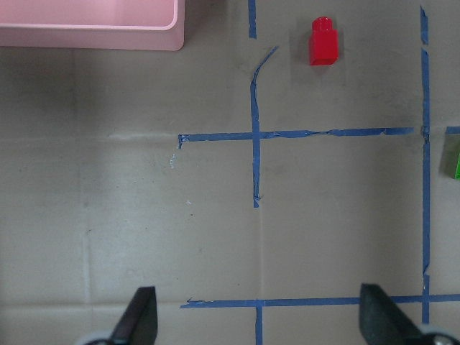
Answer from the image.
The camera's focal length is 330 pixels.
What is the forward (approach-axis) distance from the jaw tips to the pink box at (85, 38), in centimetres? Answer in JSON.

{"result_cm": 26.8}

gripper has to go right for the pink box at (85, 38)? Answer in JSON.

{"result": false}

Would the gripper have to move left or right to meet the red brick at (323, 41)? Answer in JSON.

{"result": "right"}

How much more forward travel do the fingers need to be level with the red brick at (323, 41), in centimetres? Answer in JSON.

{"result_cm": 29.2}

